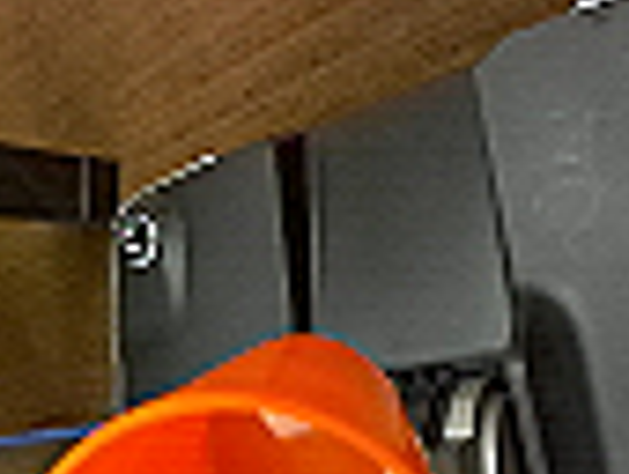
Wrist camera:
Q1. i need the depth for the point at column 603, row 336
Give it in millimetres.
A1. roughly 415 mm

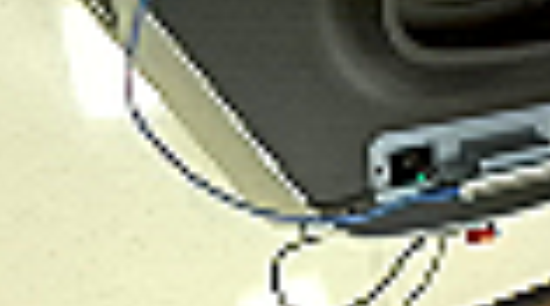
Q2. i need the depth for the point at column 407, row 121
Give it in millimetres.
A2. roughly 442 mm

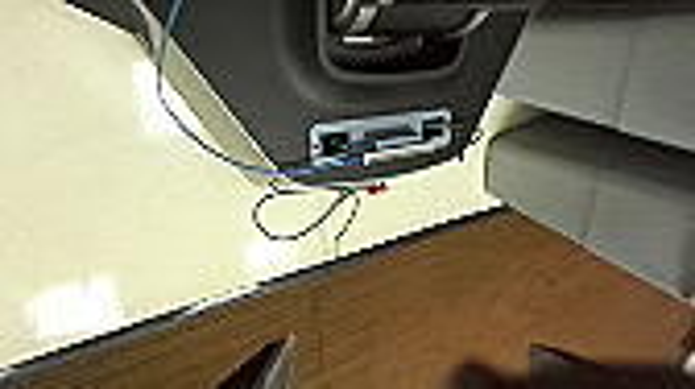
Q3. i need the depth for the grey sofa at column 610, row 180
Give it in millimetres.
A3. roughly 860 mm

